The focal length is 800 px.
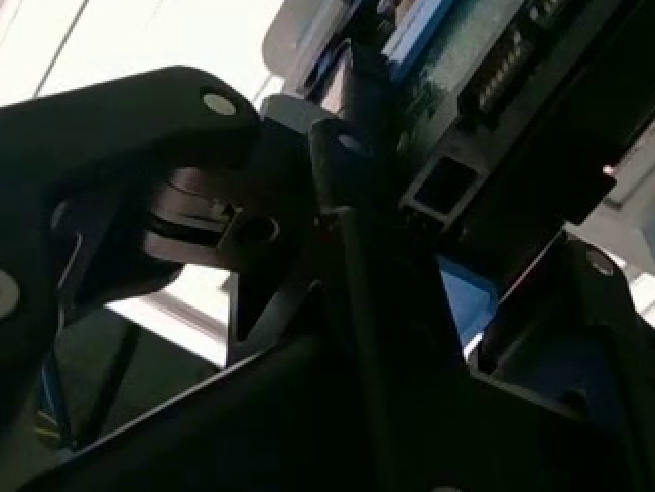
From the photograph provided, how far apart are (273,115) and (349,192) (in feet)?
0.077

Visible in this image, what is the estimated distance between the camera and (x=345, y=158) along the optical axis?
116 mm

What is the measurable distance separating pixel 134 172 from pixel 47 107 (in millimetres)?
13

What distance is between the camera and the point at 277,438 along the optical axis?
0.077 metres

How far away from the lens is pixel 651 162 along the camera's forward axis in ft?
0.842

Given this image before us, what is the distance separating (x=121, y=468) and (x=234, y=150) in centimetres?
5.2

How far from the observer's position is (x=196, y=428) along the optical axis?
7.4 cm

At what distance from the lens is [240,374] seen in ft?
0.272

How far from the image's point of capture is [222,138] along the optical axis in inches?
4.26

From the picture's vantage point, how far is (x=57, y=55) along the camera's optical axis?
0.902ft

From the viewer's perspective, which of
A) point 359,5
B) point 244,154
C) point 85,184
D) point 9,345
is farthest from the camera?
point 359,5

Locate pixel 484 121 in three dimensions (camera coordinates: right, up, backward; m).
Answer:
(0.023, 0.018, -0.112)

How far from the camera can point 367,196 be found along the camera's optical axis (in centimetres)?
11.0

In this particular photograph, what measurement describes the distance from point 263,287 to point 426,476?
50mm

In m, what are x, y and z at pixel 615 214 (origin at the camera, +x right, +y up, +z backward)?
(0.100, 0.011, -0.272)

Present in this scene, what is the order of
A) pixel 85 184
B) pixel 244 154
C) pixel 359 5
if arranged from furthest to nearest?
pixel 359 5 → pixel 244 154 → pixel 85 184

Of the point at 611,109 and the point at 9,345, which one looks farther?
the point at 611,109

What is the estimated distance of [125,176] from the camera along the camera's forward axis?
9.7cm

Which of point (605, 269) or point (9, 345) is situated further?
point (605, 269)

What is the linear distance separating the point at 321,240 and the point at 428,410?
0.099 ft

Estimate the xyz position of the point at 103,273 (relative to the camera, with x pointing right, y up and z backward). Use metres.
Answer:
(-0.029, -0.003, -0.106)

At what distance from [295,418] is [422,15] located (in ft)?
0.303

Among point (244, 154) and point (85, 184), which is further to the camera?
point (244, 154)
